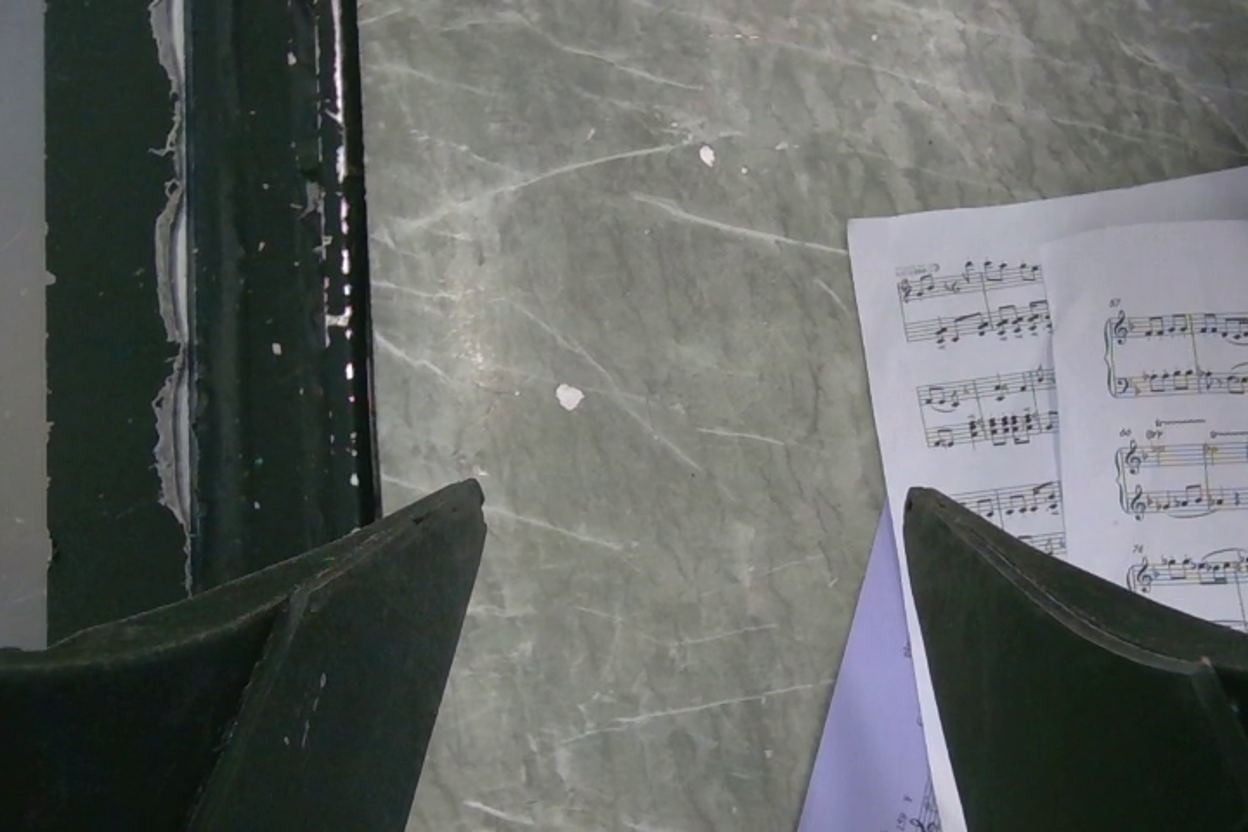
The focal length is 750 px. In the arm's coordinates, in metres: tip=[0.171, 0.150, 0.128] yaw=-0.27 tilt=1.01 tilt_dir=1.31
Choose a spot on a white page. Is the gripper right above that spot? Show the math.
White page: pixel (916, 250)
Where the gripper would land: (710, 513)
Offset right in the image ≈ 0.077 m
Offset up in the image ≈ 0.097 m
Image right, in the arm's axes = (cos(yaw), sin(yaw)) = (cos(-0.27), sin(-0.27)) = (0.964, -0.267)
Image up, in the arm's axes = (-sin(yaw), cos(yaw)) = (0.267, 0.964)
Move = offset right * image right + offset up * image up = 0.077 * (0.964, -0.267) + 0.097 * (0.267, 0.964) = (0.100, 0.073) m
Target = tip + move = (0.171, 0.150) + (0.100, 0.073) = (0.271, 0.223) m
Length of the move = sqrt(0.100^2 + 0.073^2) = 0.124 m
Lined up (within 0.02 m)? 0.124 >= 0.02, so no
